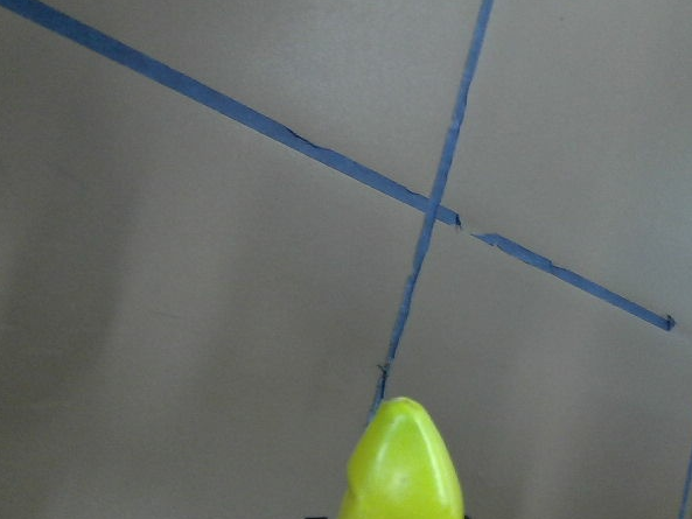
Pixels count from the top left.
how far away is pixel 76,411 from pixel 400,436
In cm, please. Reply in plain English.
19.3 cm
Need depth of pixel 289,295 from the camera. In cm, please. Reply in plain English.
Approximately 31.3 cm.
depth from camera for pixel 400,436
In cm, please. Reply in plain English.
The camera is 13.3 cm from pixel 400,436.
